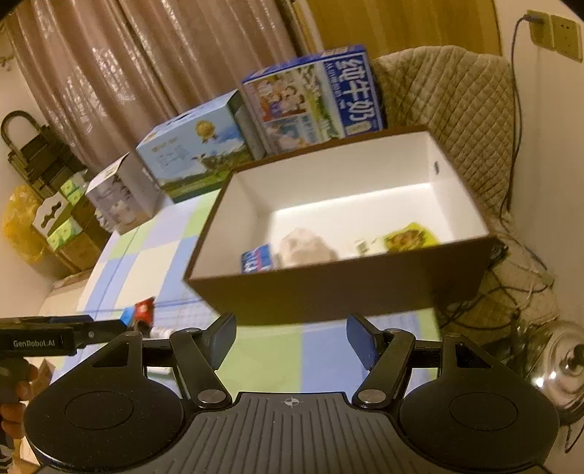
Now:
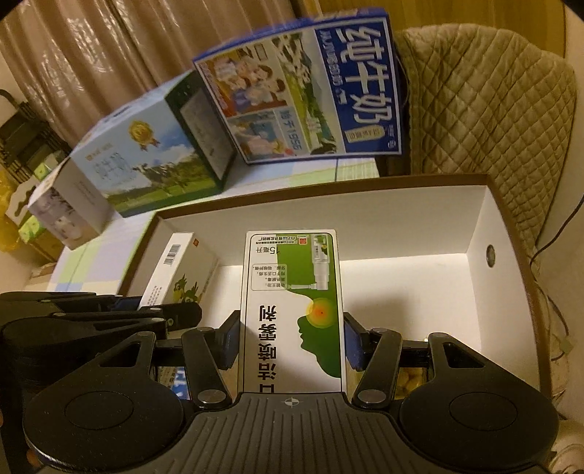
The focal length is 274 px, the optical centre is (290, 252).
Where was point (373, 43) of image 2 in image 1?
[358, 69]
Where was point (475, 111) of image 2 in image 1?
[432, 105]
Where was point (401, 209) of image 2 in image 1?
[381, 151]
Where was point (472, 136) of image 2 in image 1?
[432, 123]
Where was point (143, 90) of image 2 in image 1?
[165, 117]
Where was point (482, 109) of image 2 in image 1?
[437, 103]
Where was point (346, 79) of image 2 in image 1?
[343, 92]
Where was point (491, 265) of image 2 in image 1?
[437, 173]
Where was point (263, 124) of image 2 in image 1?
[290, 126]
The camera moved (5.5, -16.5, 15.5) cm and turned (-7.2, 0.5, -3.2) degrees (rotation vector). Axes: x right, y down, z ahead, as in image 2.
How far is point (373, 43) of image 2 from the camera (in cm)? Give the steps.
In image 1: (358, 69)
Lens distortion: too large to triangulate
Depth ≈ 24.8 cm
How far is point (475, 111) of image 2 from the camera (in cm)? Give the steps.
In image 1: (432, 105)
Lens distortion: too large to triangulate
Depth ≈ 32.6 cm
